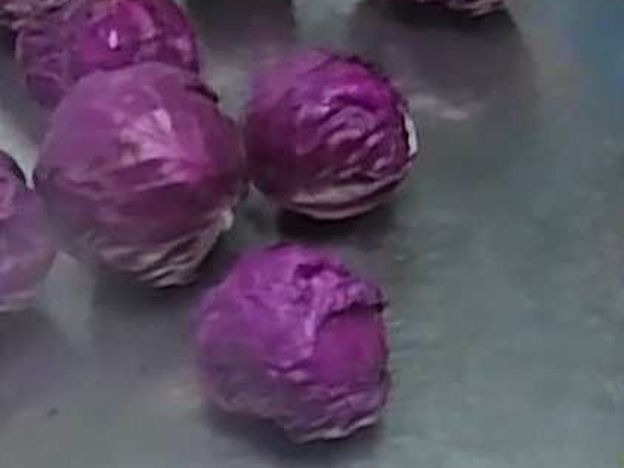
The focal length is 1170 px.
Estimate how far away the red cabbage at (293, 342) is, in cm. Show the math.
Edge pixels: (293, 243), (293, 441)
True size ≈ 10.4 cm
Size in the image = 441 − 243 = 198 px
Depth = focal length × true size / size in the image = 1170 × 10.4 / 198 = 61.5 cm
